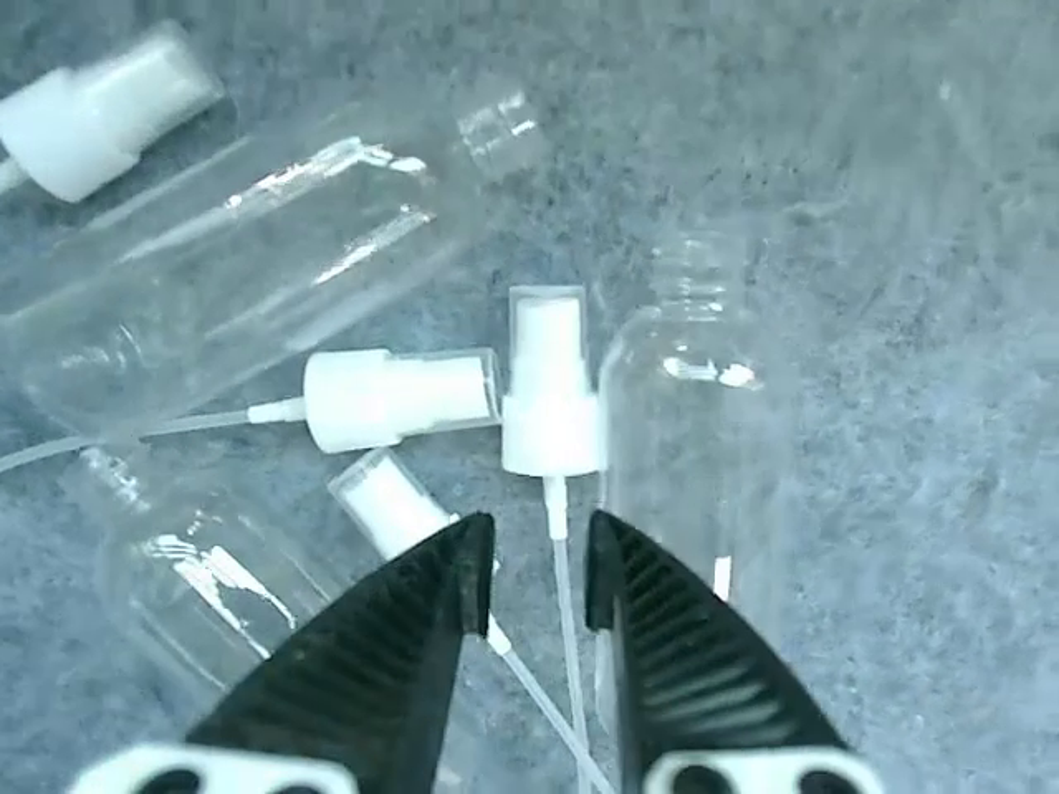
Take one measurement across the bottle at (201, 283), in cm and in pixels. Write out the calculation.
Real span ~ 14.1 cm
Opposite edges: (20, 382), (530, 107)
Span in the image = sqrt((530 - 20)**2 + (382 - 107)**2) = 579 px
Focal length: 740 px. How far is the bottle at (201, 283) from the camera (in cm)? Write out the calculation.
Distance from the camera = focal length * real span / span in the image = 740 * 14.1 / 579 = 18.0 cm
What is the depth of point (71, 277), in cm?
17.9
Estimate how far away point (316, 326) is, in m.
0.18
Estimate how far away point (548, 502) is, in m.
0.18
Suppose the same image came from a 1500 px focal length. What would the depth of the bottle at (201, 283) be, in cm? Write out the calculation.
Distance from the camera = focal length * real span / span in the image = 1500 * 14.1 / 579 = 36.5 cm
